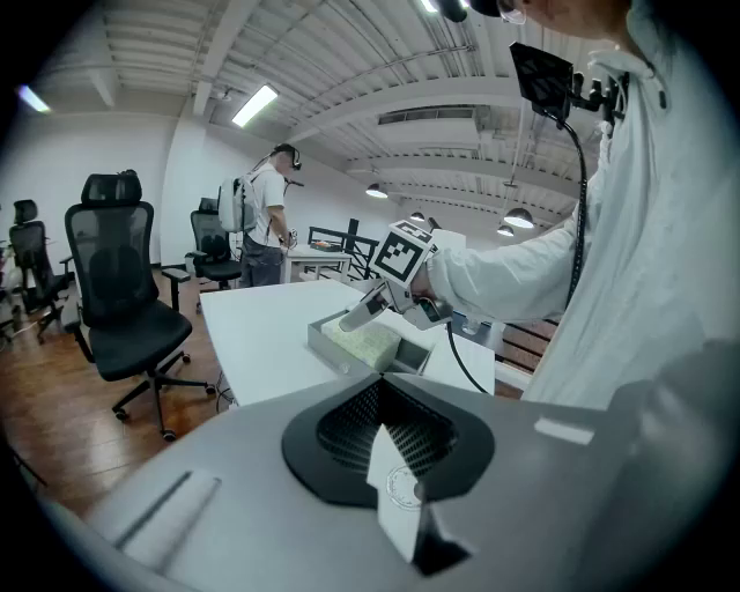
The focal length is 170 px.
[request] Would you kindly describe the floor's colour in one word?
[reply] Brown
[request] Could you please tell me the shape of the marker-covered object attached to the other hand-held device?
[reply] A cube
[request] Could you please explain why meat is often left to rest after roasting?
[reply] Resting helps the meat keep its juices when it is cut.
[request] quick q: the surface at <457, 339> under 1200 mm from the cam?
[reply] Yes
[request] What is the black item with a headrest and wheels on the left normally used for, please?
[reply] Sitting at a desk
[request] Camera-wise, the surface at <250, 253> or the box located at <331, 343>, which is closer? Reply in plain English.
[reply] The box located at <331, 343> is nearer the lens.
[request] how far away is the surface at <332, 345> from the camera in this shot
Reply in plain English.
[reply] 320 mm or so.
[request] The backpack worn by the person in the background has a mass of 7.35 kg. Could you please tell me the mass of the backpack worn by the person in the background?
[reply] 7.35 kg
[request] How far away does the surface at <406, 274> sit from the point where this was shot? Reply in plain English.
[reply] About 225 mm.
